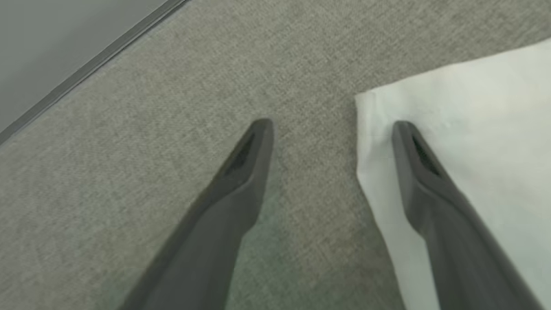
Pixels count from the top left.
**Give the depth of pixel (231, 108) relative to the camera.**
4.5 inches

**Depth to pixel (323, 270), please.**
3.8 inches

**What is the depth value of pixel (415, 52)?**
3.9 inches

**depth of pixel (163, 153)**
4.6 inches

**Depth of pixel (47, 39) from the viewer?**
16.1 inches

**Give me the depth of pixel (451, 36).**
3.8 inches

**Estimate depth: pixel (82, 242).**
4.7 inches

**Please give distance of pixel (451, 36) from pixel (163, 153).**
4.0 inches

